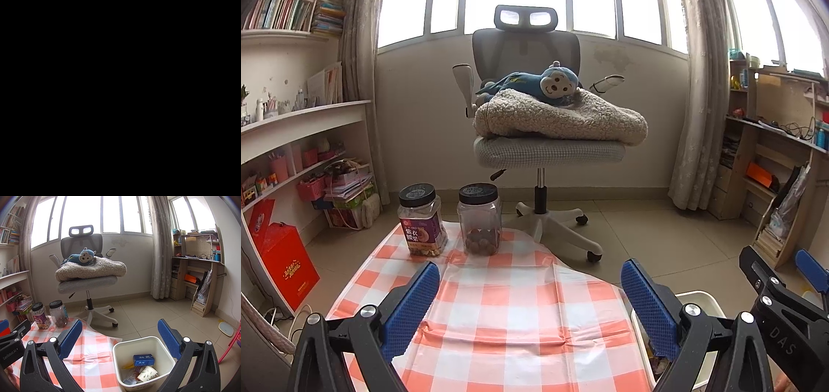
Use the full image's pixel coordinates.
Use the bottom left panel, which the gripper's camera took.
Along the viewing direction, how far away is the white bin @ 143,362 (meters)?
0.371

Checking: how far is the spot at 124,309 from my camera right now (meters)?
1.249

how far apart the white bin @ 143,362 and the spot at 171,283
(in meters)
1.366

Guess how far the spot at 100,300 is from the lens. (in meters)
1.452

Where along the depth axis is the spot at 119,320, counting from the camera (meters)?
1.009

